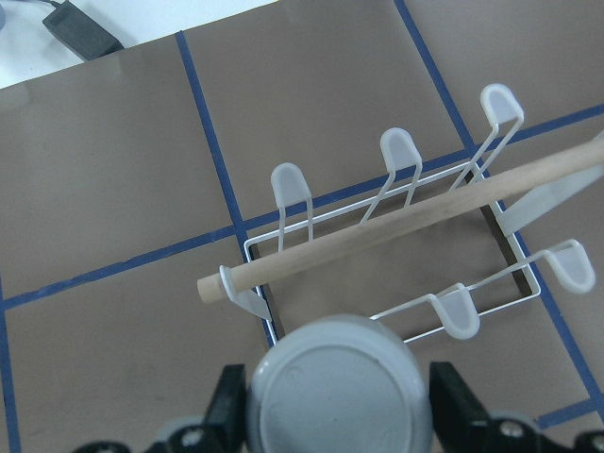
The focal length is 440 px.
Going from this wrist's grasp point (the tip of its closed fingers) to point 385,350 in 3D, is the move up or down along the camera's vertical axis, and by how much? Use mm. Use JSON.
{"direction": "up", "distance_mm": 20}

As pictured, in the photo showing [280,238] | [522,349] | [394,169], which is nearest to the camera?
[394,169]

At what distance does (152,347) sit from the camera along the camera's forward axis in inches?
15.26

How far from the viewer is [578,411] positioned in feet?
1.156

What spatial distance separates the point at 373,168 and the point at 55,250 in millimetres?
316

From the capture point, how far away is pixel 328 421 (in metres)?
0.138

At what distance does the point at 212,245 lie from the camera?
41.1cm

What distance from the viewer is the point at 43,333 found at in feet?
1.303

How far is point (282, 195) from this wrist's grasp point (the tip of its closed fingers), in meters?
0.123

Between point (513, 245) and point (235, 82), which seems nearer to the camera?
point (513, 245)

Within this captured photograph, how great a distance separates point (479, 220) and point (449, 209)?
19.5 cm

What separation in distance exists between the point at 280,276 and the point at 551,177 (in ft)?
0.497

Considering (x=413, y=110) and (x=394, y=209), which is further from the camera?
(x=413, y=110)

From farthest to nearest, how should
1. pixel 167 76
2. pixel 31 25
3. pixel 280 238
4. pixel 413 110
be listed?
pixel 31 25, pixel 167 76, pixel 413 110, pixel 280 238

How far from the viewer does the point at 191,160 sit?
0.436 meters

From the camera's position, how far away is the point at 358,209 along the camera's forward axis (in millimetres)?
412

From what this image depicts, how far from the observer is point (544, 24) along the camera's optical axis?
17.97 inches

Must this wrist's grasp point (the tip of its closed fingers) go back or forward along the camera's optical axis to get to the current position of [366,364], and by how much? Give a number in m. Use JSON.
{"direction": "back", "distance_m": 0.022}

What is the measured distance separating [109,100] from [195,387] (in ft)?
1.006

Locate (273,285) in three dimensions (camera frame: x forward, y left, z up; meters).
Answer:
(0.396, 0.031, -0.056)

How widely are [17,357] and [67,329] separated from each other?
0.050m

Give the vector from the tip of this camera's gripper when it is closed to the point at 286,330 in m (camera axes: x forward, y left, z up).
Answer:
(0.224, 0.029, -0.034)

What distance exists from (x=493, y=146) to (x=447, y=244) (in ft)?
0.359

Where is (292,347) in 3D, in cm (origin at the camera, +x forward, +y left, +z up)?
(14.1, 0.5, -4.0)

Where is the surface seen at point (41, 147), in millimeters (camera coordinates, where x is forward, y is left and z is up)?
(451, 276, 79)

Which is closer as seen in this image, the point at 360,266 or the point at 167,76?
the point at 360,266

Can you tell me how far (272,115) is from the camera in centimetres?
44.5
